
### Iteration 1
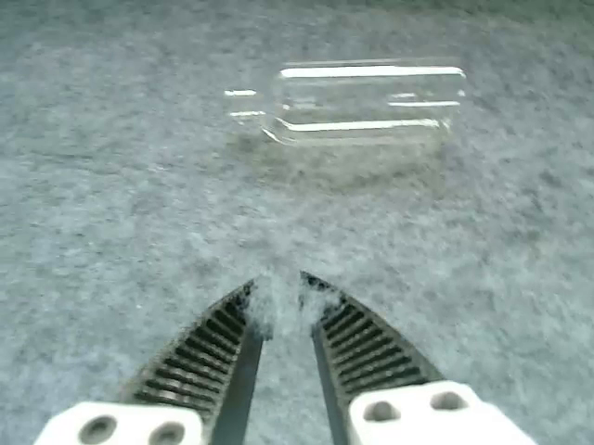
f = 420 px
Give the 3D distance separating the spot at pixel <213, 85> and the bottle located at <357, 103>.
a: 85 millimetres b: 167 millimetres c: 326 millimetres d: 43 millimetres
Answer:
a: 85 millimetres

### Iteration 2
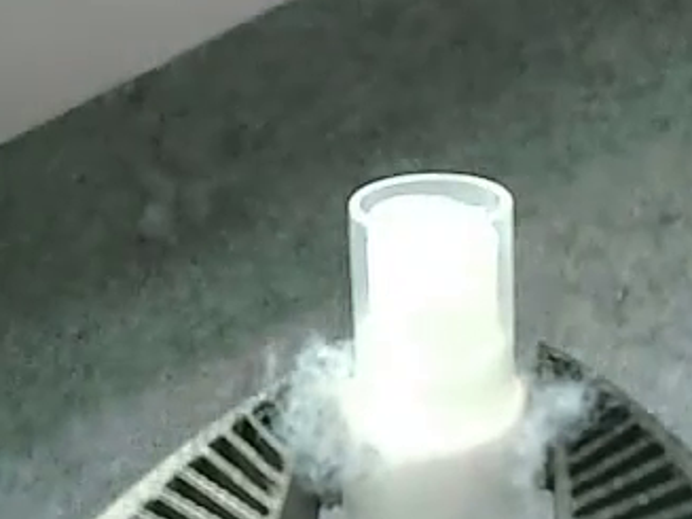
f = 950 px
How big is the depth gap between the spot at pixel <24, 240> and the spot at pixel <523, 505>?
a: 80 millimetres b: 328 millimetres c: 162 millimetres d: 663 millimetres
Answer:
b: 328 millimetres
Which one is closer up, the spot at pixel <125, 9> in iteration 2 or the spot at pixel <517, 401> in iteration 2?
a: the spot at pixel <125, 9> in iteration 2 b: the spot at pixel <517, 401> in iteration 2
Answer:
b: the spot at pixel <517, 401> in iteration 2
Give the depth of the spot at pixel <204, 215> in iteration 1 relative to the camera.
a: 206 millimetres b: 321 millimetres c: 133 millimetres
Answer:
a: 206 millimetres
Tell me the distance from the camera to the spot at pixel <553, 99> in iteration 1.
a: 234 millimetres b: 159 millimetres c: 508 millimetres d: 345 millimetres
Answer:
a: 234 millimetres
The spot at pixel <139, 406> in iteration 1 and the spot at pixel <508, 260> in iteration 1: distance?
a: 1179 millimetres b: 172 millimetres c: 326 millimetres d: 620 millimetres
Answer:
b: 172 millimetres
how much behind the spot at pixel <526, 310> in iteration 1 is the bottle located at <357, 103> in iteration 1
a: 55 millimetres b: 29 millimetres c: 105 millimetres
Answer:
a: 55 millimetres
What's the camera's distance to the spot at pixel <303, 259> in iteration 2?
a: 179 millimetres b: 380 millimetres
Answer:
b: 380 millimetres
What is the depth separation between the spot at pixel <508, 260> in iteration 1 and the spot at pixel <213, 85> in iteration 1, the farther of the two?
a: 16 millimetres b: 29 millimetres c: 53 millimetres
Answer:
c: 53 millimetres
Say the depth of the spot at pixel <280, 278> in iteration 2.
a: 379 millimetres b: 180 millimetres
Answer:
a: 379 millimetres
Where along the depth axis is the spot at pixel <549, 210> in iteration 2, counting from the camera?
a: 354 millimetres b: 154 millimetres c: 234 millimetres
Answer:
a: 354 millimetres
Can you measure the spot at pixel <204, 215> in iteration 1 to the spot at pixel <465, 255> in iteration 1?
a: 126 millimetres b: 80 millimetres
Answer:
a: 126 millimetres
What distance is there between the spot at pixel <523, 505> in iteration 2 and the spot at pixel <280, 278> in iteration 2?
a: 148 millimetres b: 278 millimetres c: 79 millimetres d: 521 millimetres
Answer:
b: 278 millimetres
